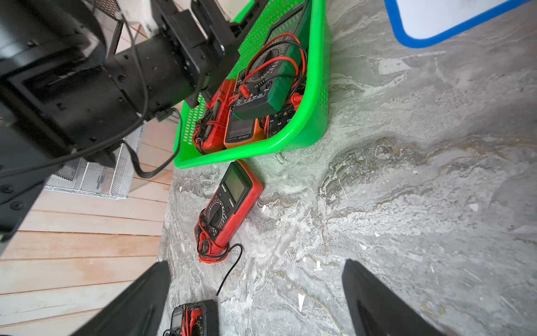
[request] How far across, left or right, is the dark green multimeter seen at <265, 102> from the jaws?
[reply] 8 mm right
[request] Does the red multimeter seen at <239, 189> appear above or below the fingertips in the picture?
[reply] above
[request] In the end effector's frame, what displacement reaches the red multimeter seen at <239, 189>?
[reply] 35 mm left / 100 mm down / 223 mm forward
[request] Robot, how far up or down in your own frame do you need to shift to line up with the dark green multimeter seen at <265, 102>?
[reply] 52 mm up
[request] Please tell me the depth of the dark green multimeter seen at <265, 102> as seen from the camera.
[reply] about 220 mm
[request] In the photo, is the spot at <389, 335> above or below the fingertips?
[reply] below
